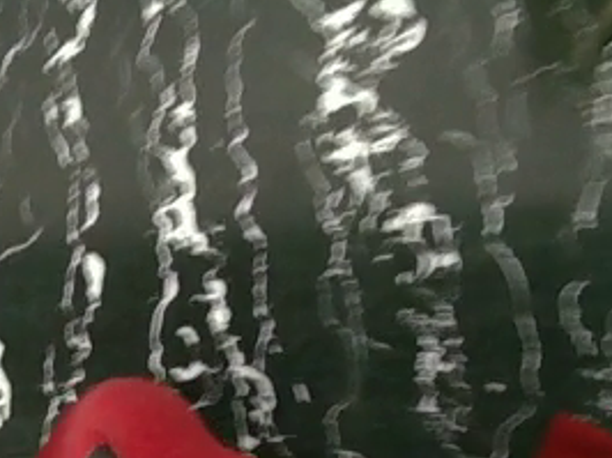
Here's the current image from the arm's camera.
Question: Estimate the camera's range to the spot at pixel 408,21.
A: 845 mm
B: 556 mm
Answer: B

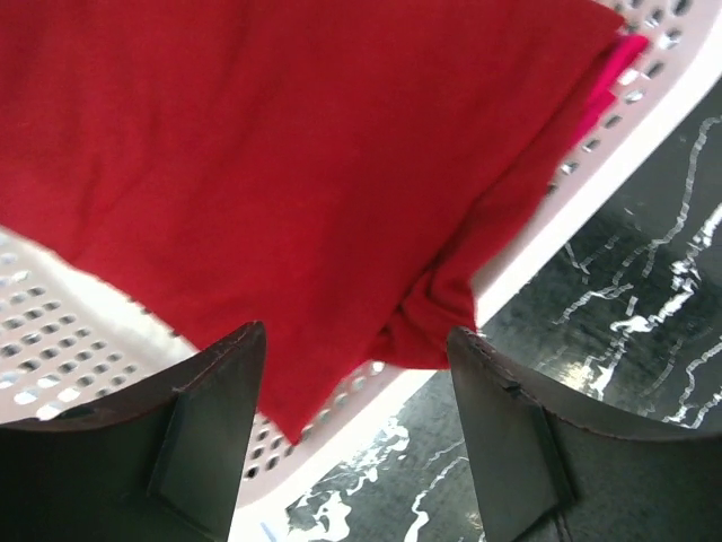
Question: Estimate the camera's range to the spot at pixel 272,312.
A: 295 mm
B: 206 mm
Answer: B

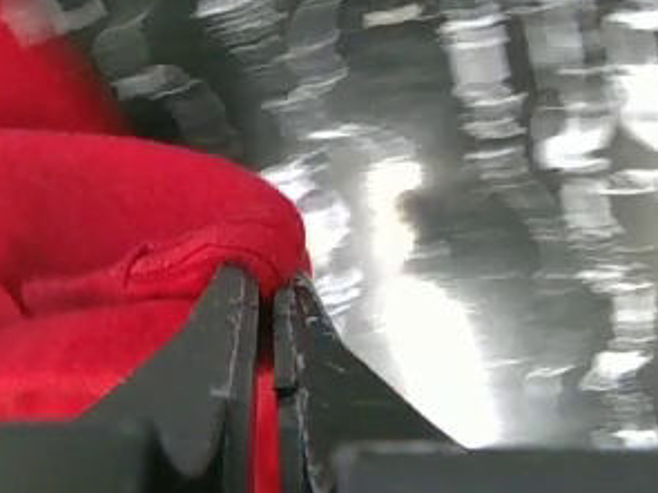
Question: Estimate the camera's range to the spot at pixel 192,333.
A: 113 mm
B: 65 mm
Answer: A

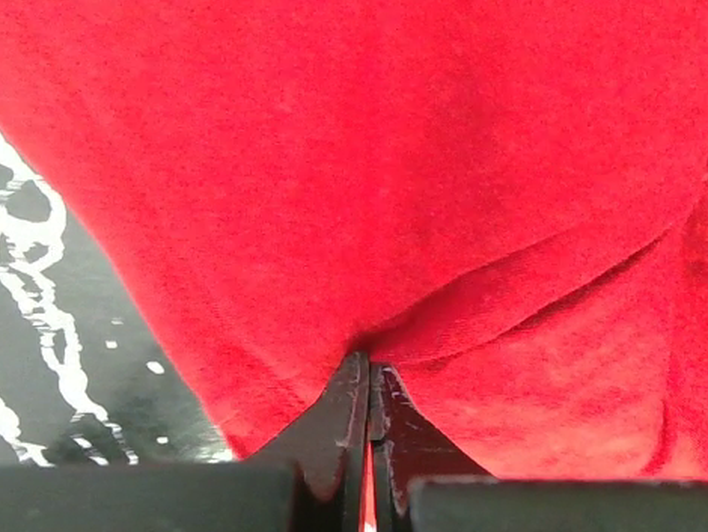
Question: Estimate the camera's range to the spot at pixel 14,128.
A: 310 mm
B: 145 mm
Answer: B

